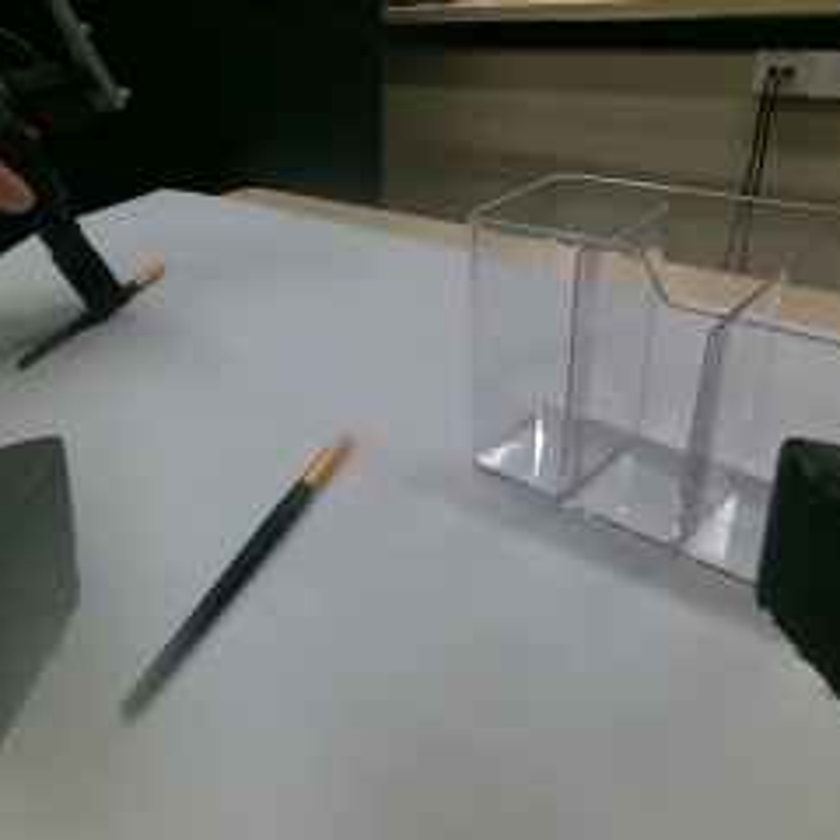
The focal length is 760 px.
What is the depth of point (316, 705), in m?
0.208
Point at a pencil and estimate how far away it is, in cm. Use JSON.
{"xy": [281, 516], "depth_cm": 27.2}
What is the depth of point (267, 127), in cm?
135.7
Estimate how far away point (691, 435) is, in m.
0.222
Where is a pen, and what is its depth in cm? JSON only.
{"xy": [152, 271], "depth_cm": 49.9}
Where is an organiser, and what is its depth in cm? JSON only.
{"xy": [698, 323], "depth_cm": 20.7}
